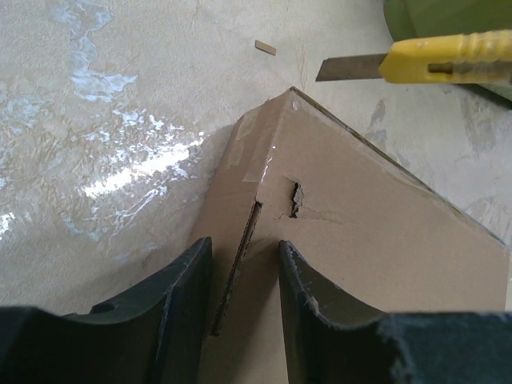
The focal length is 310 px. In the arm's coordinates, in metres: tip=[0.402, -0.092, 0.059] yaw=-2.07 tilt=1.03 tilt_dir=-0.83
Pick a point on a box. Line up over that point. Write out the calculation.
Box: at (299, 179)
Where the gripper would land: (243, 245)
Offset right in the picture ≈ 0.026 m
Offset up in the picture ≈ 0.032 m
Picture right, in the arm's axes = (cos(yaw), sin(yaw)) = (cos(-2.07), sin(-2.07)) = (-0.479, -0.878)
Picture up, in the arm's axes = (-sin(yaw), cos(yaw)) = (0.878, -0.479)
Move = offset right × picture right + offset up × picture up = 0.026 × (-0.479, -0.878) + 0.032 × (0.878, -0.479) = (0.016, -0.038) m
Goal = tip + move = (0.402, -0.092) + (0.016, -0.038) = (0.418, -0.130) m
Distance to move = √(0.016² + (-0.038)²) = 0.041 m
Already lined up (within 0.02 m)? 0.041 ≥ 0.02, so no
